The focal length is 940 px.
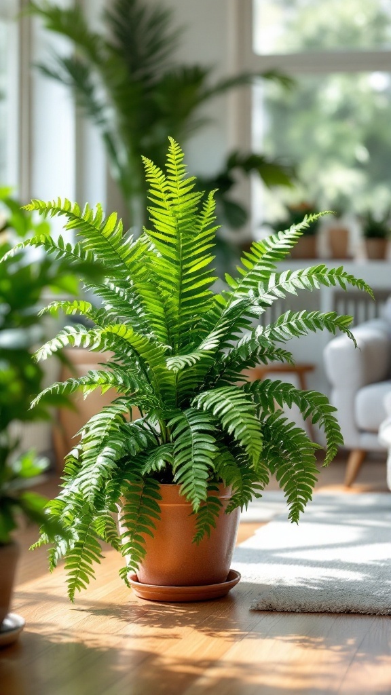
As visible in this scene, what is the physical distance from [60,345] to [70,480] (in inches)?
13.7

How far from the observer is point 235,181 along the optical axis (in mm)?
5199

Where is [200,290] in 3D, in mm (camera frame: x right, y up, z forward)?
(14, 153, 2545)

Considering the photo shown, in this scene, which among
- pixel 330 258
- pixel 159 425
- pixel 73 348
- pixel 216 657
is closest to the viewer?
pixel 216 657

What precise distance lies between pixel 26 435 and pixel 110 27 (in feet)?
7.88

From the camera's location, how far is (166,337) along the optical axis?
8.23 ft

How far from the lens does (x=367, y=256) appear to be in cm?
535

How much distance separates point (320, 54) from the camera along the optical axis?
5.52 meters

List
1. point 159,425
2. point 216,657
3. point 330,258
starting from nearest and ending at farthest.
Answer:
1. point 216,657
2. point 159,425
3. point 330,258

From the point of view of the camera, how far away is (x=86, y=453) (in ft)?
7.56

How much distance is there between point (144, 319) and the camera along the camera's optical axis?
2506mm

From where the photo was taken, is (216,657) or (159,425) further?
(159,425)

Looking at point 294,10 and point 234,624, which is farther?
point 294,10

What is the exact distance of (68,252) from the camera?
2.48m

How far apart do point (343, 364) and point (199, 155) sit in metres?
1.93

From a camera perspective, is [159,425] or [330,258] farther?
[330,258]

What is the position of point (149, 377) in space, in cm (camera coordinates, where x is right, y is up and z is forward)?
(-12, -8, 248)

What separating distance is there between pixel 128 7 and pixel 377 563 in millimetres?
3700

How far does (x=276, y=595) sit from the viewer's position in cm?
244

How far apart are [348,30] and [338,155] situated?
27.9 inches

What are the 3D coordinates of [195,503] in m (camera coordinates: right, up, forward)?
(0.00, -0.35, 2.13)

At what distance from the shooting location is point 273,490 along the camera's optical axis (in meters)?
4.14

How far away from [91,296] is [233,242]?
1028 mm
